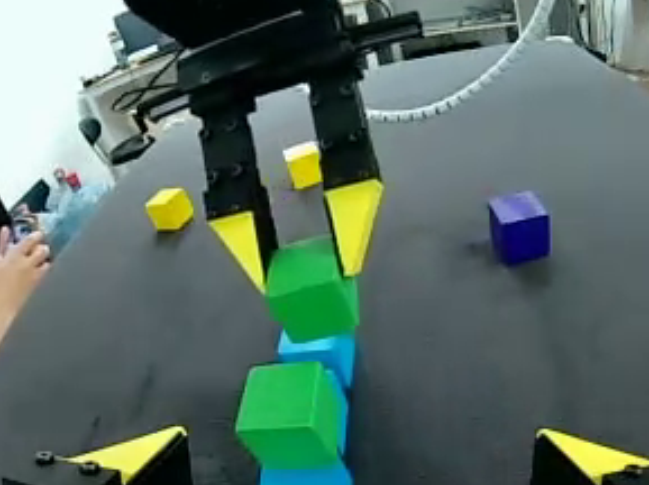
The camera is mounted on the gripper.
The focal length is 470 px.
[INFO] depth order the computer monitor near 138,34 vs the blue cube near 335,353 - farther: The computer monitor.
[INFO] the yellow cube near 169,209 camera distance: 42cm.
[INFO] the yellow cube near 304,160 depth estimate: 41cm.
